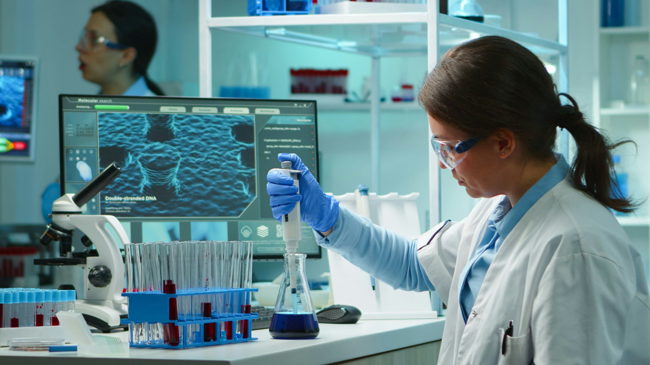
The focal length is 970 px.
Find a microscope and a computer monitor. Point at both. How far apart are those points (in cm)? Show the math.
Microscope: pixel (89, 260), depth ~ 183.3 cm
Computer monitor: pixel (187, 163), depth ~ 202.2 cm
Offset across the image ~ 24.3 cm
Depth offset = 202.2 - 183.3 = 18.9 cm
Distance = sqrt(offset across the image**2 + depth offset**2) = sqrt(24.3**2 + 18.9**2) = 30.8 cm
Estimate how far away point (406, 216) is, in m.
2.085
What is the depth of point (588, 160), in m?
1.637
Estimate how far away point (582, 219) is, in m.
1.540
